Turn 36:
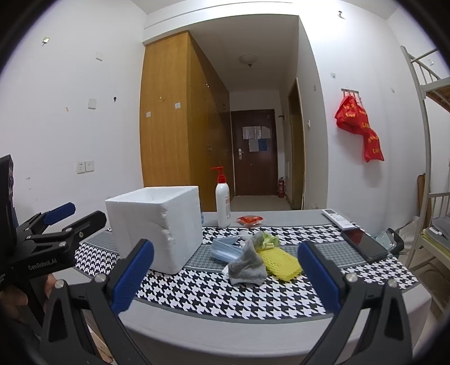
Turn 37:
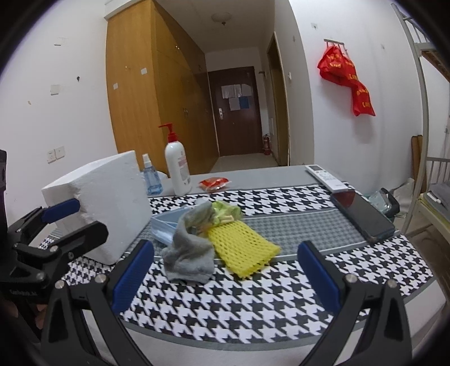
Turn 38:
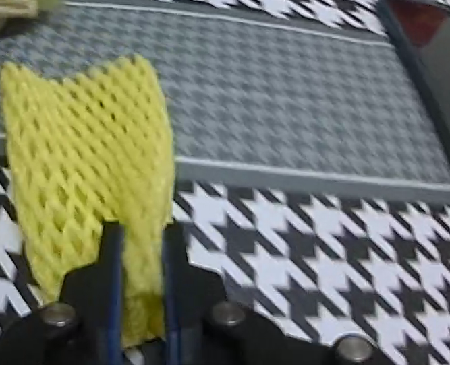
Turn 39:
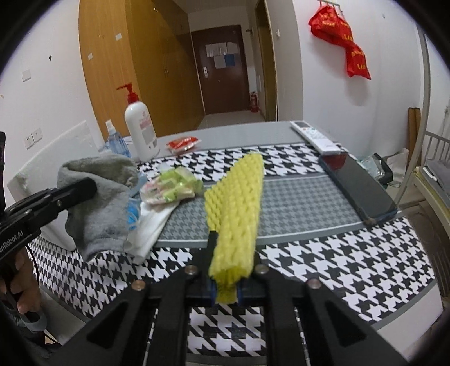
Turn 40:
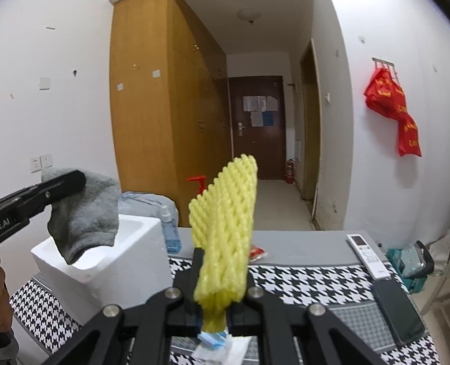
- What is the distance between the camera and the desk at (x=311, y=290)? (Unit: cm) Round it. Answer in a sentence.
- I'd say 33 cm.
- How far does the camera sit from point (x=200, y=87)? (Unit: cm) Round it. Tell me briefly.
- Estimated at 206 cm.
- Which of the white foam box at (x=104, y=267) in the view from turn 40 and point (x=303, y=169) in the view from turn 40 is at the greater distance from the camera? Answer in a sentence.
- Point (x=303, y=169) in the view from turn 40 is the farther one.
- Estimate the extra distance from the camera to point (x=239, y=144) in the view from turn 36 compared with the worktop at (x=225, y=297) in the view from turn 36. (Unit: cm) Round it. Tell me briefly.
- 378 cm, approximately.
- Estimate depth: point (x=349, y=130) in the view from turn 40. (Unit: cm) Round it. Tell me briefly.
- Looks like 115 cm.
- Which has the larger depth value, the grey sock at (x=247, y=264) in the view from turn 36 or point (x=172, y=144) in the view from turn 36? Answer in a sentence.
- Point (x=172, y=144) in the view from turn 36 sits farther back.
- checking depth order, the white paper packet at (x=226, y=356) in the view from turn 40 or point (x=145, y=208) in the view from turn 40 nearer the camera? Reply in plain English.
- the white paper packet at (x=226, y=356) in the view from turn 40
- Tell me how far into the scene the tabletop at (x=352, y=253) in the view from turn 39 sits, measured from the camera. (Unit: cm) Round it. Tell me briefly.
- Close to 14 cm.
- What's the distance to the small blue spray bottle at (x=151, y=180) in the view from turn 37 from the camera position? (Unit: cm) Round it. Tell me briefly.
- About 50 cm.
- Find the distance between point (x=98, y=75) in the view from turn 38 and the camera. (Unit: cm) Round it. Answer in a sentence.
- It's about 17 cm away.
